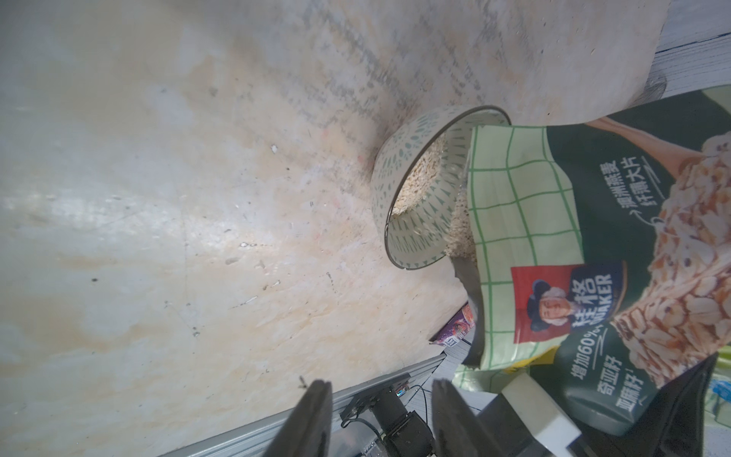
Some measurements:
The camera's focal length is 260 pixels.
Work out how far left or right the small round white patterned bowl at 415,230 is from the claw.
Roughly 3.8 centimetres to the right.

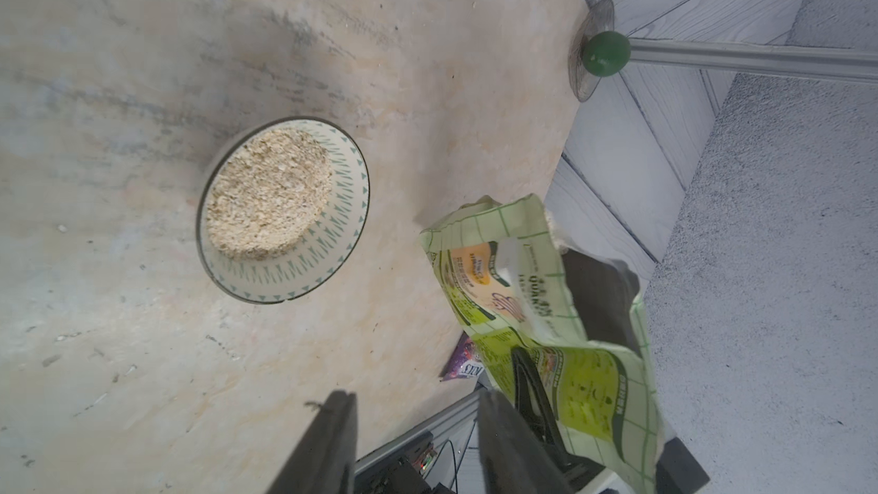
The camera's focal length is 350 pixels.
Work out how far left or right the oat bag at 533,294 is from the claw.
Roughly 7.7 centimetres to the right.

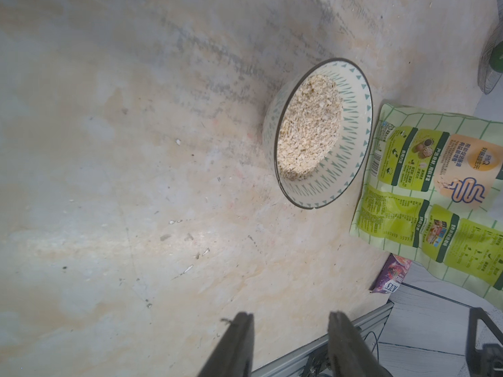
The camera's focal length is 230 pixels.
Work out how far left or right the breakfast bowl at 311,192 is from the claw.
Roughly 2.8 centimetres to the right.

